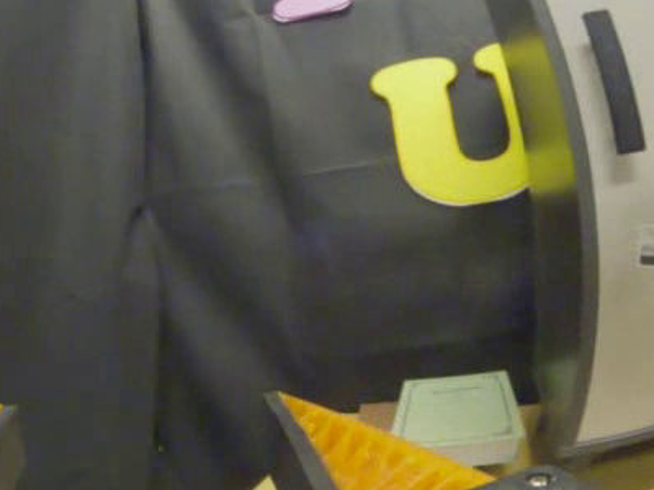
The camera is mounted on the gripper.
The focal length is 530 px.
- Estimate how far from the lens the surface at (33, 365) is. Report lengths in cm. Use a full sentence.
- The distance between the lens and the surface at (33, 365) is 80.1 cm.
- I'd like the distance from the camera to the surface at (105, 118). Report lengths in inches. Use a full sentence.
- The estimated depth of the surface at (105, 118) from the camera is 41.8 in.
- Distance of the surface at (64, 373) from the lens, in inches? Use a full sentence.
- The range from the camera to the surface at (64, 373) is 34.2 in.
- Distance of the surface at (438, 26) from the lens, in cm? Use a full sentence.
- The z-distance from the camera to the surface at (438, 26) is 106.9 cm.
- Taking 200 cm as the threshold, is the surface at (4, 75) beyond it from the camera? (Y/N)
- N.
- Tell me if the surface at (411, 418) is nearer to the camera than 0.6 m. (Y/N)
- N.
